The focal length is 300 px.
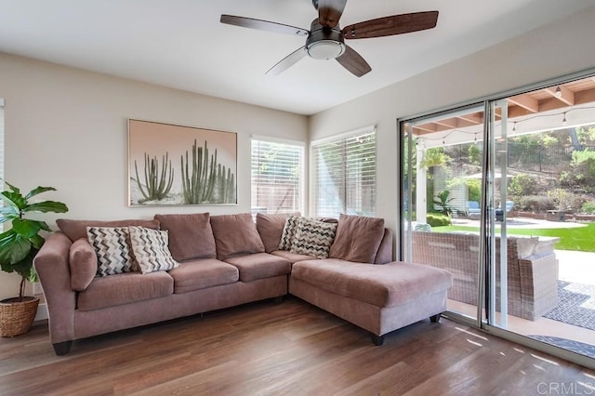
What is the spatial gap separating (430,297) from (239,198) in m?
2.60

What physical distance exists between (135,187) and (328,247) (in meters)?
2.31

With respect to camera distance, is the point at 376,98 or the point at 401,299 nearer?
the point at 401,299

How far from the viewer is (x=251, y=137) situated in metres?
4.16

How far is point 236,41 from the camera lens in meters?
2.47

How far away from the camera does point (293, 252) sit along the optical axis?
3.71 meters

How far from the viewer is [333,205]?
434cm

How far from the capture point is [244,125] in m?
4.11

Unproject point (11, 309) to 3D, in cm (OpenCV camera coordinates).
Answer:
(-234, 91, 244)

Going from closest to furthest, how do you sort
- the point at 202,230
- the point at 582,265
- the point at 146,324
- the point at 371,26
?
the point at 371,26 → the point at 582,265 → the point at 146,324 → the point at 202,230

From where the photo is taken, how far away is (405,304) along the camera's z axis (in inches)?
95.9

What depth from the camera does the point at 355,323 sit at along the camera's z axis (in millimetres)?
2500

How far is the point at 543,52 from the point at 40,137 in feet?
14.4

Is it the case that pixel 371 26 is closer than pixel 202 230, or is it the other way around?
pixel 371 26

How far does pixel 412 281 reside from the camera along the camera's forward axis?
8.04 feet

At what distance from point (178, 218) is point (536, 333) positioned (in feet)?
11.5

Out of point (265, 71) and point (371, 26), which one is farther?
point (265, 71)

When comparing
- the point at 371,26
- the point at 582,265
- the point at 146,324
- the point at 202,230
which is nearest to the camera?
the point at 371,26

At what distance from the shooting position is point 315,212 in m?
4.61

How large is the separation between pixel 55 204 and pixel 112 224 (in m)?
0.51

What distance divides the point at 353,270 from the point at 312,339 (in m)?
0.71

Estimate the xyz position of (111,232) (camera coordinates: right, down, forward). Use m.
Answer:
(-1.73, 0.32, 2.76)

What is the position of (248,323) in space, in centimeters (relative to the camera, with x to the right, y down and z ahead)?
(-46, 117, 279)
